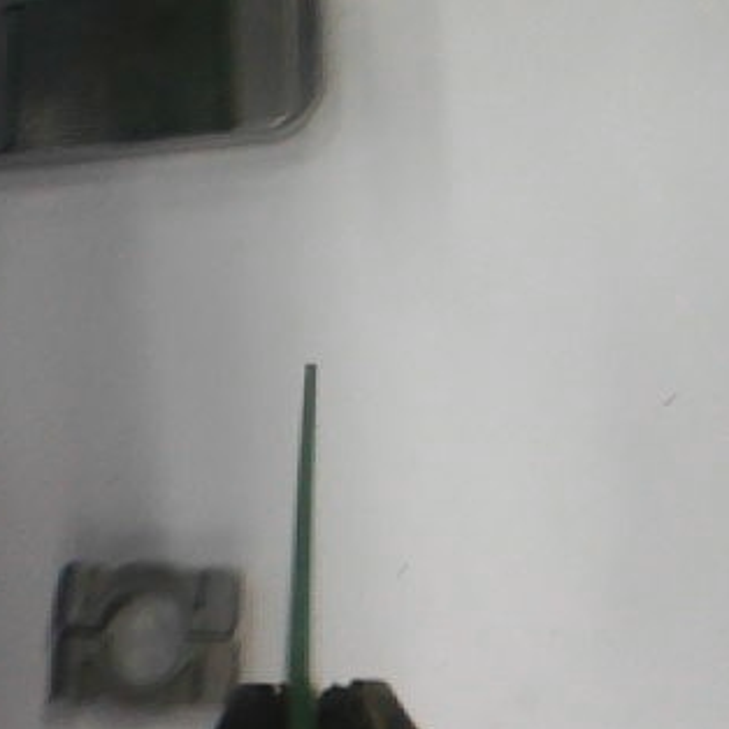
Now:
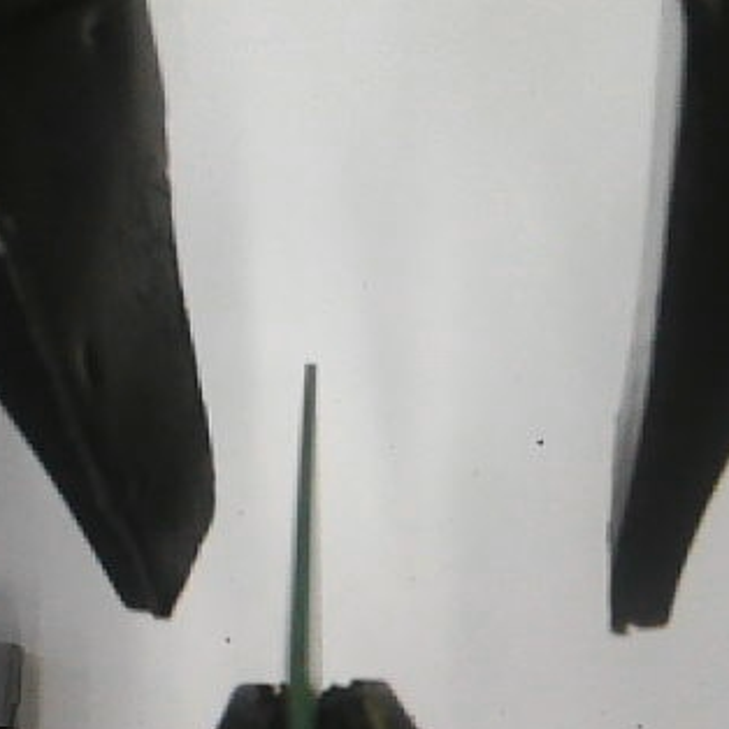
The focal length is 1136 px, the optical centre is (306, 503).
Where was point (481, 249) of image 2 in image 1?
[617, 246]
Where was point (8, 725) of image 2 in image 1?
[230, 635]
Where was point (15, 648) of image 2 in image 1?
[236, 575]
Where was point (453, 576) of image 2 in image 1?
[595, 519]
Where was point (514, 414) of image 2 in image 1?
[647, 383]
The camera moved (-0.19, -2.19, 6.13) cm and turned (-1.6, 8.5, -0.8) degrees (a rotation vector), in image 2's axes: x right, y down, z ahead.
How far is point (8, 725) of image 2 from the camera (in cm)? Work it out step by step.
Same point in image 1: (230, 635)
Lens distortion: small
With the camera's turn undone = (230, 635) rotated by (1.6, -8.5, 0.8) degrees = (57, 603)
Parallax in y = 603 - 725 = -122 px
Pixels from centre = 603 - 503 = 100 px
Depth = (focal length × move down - pixels from centre × move ahead) / parallax = (1136 × (-2.19) - 100 × 6.13) / (-122) = (-2487.84 - 613) / (-122) = -3100.84 / (-122) = 25.4 cm
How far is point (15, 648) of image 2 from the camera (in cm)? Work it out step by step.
Same point in image 1: (236, 575)
Lens distortion: small
With the camera's turn undone = (236, 575) rotated by (1.6, -8.5, 0.8) degrees = (63, 542)
Parallax in y = 542 - 648 = -106 px
Pixels from centre = 542 - 503 = 39 px
Depth = (focal length × move down - pixels from centre × move ahead) / parallax = (1136 × (-2.19) - 39 × 6.13) / (-106) = (-2487.84 - 239.07) / (-106) = -2726.91 / (-106) = 25.7 cm
